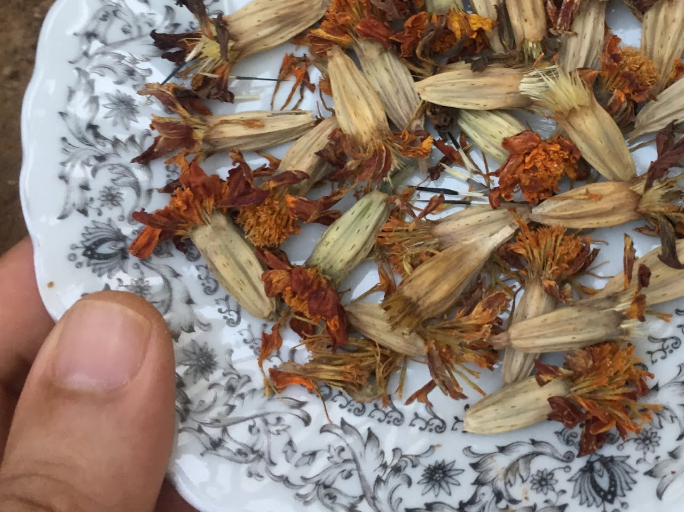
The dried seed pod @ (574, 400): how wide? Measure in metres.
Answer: 0.016 metres
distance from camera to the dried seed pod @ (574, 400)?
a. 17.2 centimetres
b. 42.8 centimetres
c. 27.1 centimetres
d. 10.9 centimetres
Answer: a.
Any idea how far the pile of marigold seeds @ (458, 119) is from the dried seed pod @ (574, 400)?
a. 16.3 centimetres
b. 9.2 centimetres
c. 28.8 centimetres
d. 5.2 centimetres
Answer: d.
